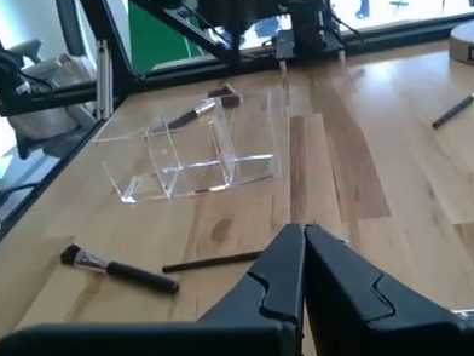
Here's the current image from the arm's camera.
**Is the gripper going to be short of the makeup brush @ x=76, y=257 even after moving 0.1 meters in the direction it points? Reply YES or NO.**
YES.

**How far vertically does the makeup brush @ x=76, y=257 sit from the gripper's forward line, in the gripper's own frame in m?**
Target offset 0.144 meters down.

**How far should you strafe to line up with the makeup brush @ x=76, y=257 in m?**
0.191 meters left, roughly.

